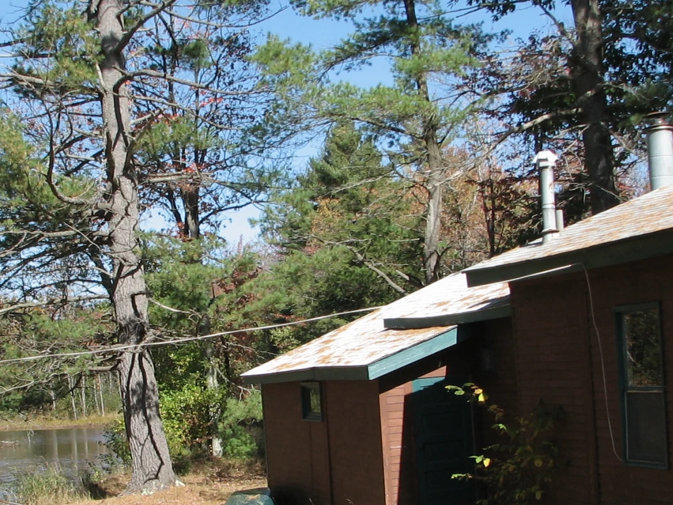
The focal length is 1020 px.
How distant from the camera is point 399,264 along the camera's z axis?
25986mm

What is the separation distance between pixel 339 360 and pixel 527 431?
2778 millimetres

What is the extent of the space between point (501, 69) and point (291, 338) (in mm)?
8953

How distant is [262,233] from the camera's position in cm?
2507

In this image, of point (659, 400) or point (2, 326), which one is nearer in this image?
point (659, 400)

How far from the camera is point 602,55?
2154cm

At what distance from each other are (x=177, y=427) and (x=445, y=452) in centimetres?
1353

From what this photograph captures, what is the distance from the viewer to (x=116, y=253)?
779 inches

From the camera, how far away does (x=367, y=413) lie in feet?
42.3

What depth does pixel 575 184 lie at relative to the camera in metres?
20.6

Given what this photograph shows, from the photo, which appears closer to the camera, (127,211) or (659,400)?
(659,400)

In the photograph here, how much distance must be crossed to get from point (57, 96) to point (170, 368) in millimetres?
8906

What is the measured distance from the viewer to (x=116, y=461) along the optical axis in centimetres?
2447

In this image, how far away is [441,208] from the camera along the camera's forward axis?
24318 millimetres

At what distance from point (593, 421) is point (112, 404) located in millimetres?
39240

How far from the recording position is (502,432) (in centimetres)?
1164

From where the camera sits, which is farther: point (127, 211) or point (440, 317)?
point (127, 211)

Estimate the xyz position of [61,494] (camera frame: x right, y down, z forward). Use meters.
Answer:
(-5.72, 5.03, 20.38)

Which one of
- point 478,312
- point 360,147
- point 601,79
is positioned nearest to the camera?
point 478,312

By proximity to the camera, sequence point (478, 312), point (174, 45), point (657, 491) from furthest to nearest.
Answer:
point (174, 45) > point (478, 312) > point (657, 491)

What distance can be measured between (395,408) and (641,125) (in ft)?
27.4

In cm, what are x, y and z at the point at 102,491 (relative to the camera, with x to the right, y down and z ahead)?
(-522, 533, 2197)

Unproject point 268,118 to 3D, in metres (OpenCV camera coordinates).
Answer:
(-1.25, -2.40, 18.62)
